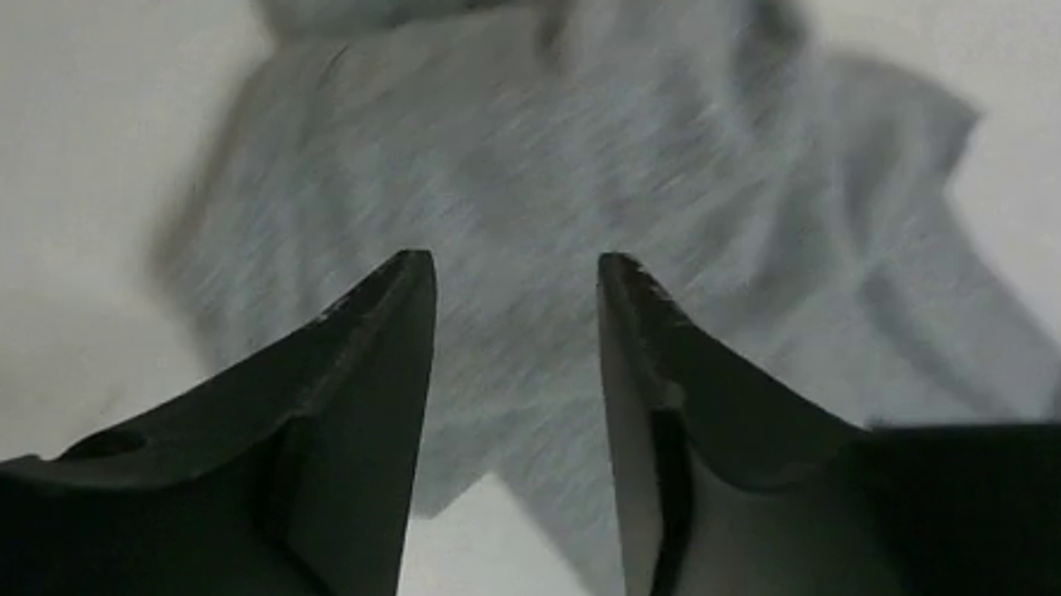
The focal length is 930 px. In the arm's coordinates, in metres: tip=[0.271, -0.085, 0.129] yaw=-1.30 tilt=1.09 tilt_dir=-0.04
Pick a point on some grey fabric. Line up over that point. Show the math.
Grey fabric: at (480, 103)
Going straight down, the gripper lands at: (299, 279)
Error right in the image ≈ 0.048 m
Error up in the image ≈ 0.051 m
Image right, in the arm's axes = (cos(yaw), sin(yaw)) = (cos(-1.30), sin(-1.30)) = (0.267, -0.964)
Image up, in the arm's axes = (-sin(yaw), cos(yaw)) = (0.964, 0.267)
Move = error right × image right + error up × image up = 0.048 × (0.267, -0.964) + 0.051 × (0.964, 0.267) = (0.062, -0.033) m
Target = tip + move = (0.271, -0.085) + (0.062, -0.033) = (0.333, -0.118) m
Length of the move = √(0.062² + (-0.033)²) = 0.070 m
Lined up before the move (within 0.02 m)? 0.070 ≥ 0.02, so no
